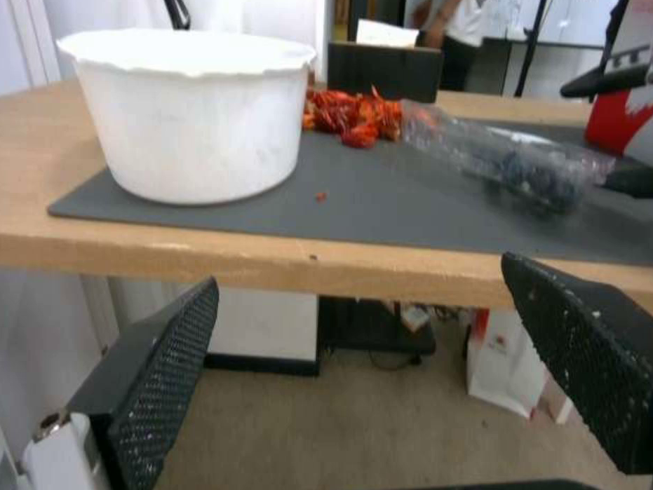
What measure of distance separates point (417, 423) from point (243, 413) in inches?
21.94

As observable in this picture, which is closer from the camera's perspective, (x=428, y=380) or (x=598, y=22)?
(x=428, y=380)

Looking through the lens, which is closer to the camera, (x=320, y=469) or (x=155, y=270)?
(x=155, y=270)

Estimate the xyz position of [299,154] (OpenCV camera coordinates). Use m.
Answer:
(-0.033, -0.083, 0.414)

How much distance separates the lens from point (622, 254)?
280 mm

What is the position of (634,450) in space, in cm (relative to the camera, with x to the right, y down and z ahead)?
(6.3, 3.2, 6.8)

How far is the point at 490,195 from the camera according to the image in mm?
357

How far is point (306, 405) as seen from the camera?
1.110 metres

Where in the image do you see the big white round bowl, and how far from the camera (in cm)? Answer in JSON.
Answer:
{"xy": [193, 112], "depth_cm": 25.7}

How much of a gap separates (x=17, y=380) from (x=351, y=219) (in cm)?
107.2

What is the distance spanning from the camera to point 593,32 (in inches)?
96.14

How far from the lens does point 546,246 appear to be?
28.5 cm

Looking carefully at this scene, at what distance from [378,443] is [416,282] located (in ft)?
2.921

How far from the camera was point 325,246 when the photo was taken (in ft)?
0.877

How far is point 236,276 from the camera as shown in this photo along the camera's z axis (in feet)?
0.844

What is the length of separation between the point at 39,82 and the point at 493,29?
2.593m

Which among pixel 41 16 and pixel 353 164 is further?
pixel 41 16

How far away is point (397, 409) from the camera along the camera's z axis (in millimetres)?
1114

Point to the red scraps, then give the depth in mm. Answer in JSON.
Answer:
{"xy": [351, 118], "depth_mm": 511}
